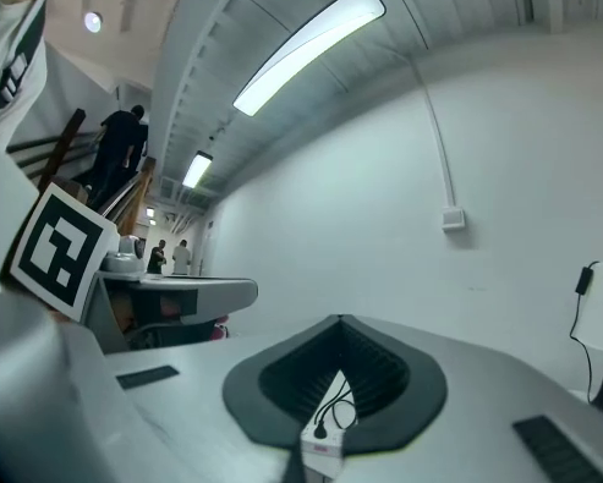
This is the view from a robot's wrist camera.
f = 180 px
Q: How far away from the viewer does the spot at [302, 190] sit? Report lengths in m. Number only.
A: 1.341
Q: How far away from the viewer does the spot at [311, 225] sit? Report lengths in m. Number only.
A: 1.184
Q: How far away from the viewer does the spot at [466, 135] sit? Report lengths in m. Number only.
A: 0.516
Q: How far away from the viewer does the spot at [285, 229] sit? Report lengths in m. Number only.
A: 1.404
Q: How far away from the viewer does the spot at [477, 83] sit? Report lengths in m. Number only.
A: 0.450
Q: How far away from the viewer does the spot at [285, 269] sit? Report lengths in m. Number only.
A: 1.311
